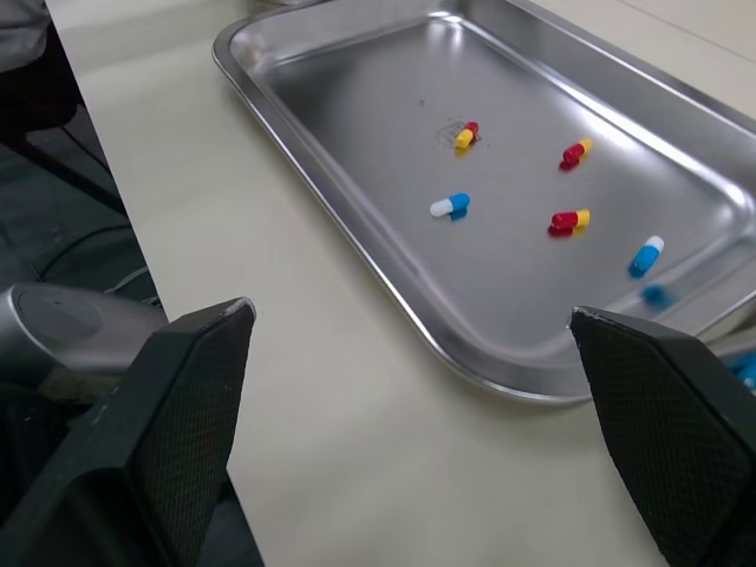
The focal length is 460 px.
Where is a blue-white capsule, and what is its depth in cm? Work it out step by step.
Location: (457, 201)
Edges: (430, 211), (469, 198)
Size in pixels = √((469 − 430)² + (211 − 198)²) = 41 px
Real size ≈ 2.0 cm
Distance from the camera = focal length × real size / size in pixels = 460 × 2.0 / 41 = 22.4 cm
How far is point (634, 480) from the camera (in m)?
0.078
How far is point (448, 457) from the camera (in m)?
0.157
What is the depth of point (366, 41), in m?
0.331
